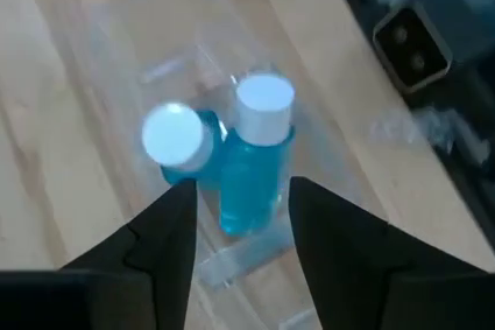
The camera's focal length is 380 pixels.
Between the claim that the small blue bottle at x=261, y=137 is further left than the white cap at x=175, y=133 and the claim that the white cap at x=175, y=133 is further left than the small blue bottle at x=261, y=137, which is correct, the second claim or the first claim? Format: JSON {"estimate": "the second claim"}
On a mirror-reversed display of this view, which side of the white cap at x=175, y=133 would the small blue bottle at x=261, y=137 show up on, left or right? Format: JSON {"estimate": "left"}
